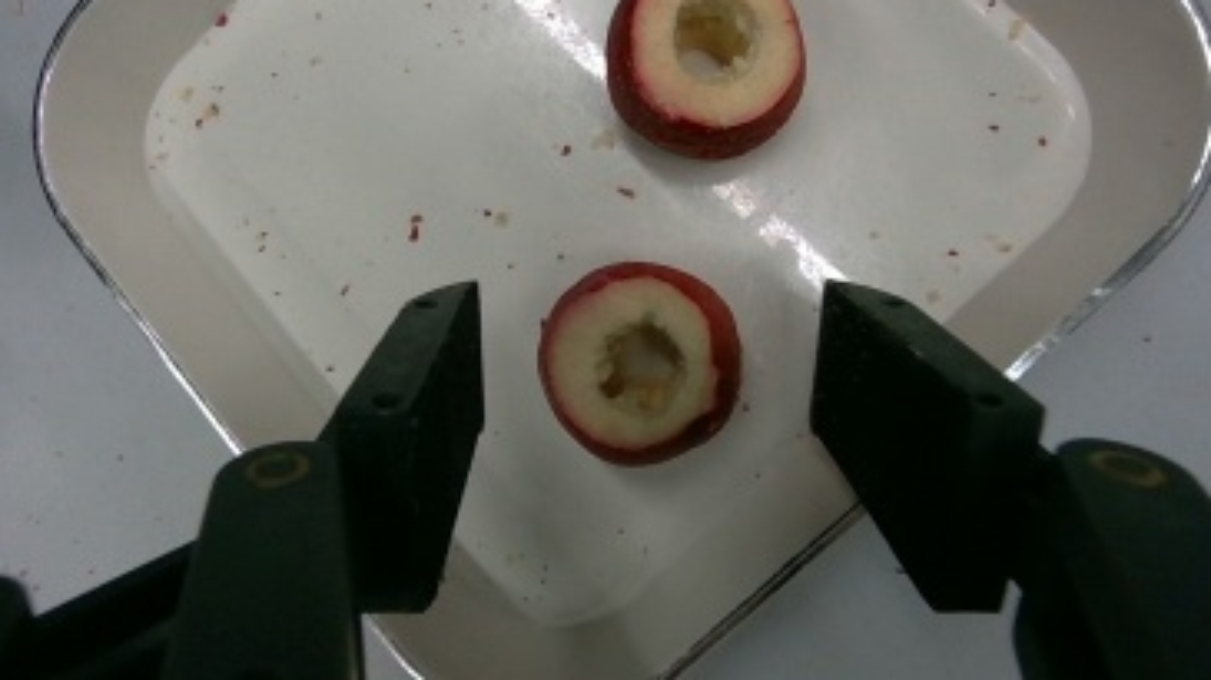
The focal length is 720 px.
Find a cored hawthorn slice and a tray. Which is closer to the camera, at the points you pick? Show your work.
Cored hawthorn slice: pixel (638, 343), depth ≈ 10.7 cm
Tray: pixel (336, 140), depth ≈ 13.5 cm
Comparison: 10.7 < 13.5
Closer: cored hawthorn slice
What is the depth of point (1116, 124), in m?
0.110
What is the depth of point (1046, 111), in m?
0.116
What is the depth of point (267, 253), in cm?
13.6
